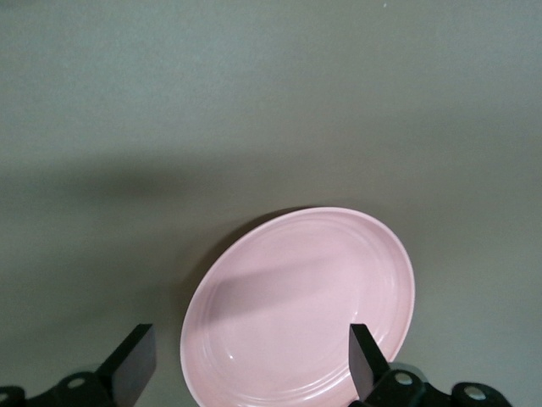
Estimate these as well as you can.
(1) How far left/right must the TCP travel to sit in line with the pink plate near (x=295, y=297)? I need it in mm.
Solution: Right by 28 mm.
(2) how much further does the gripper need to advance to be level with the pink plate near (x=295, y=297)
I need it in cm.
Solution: 10.3 cm.
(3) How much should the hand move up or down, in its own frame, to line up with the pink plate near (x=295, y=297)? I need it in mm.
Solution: Down by 20 mm.
